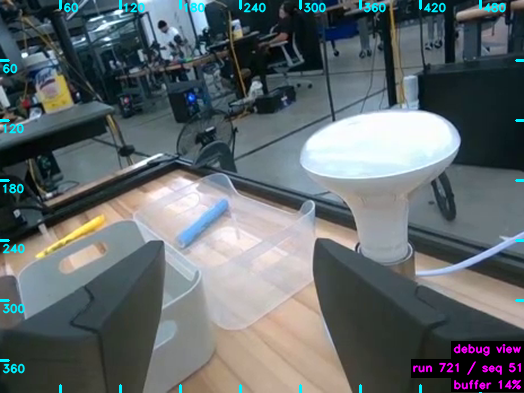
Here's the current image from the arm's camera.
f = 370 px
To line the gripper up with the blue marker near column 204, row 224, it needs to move 0.7 inches left.
